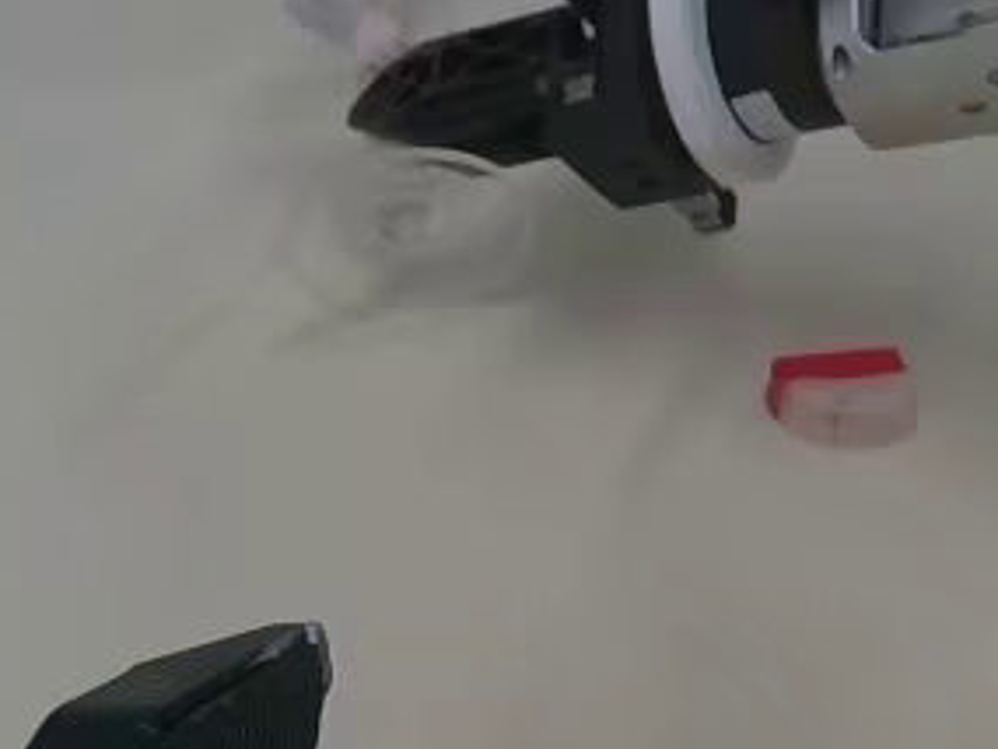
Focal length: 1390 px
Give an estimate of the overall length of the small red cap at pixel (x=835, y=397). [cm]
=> I'd say 3.9 cm.
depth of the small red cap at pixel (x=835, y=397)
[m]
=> 0.345 m from the camera.
